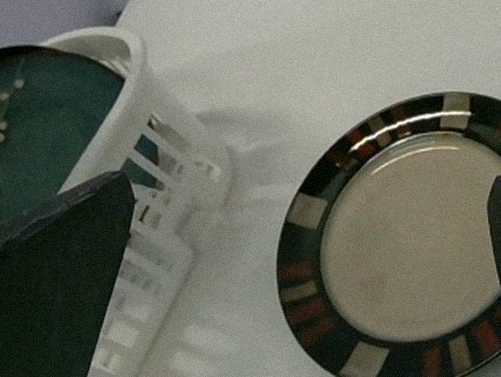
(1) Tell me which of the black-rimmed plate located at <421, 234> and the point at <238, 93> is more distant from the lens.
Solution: The point at <238, 93>
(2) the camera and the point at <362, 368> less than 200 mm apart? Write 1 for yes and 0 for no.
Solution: 0
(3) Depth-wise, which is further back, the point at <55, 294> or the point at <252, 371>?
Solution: The point at <252, 371>
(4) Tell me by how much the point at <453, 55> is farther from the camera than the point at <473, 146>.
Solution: 73 mm
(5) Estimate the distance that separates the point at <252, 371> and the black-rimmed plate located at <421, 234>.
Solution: 163 mm
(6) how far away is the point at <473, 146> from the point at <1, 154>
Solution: 402 mm
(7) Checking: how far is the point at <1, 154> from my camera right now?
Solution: 579 mm
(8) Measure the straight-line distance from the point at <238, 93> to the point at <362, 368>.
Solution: 360 mm
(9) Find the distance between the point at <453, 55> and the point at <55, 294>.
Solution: 471 mm
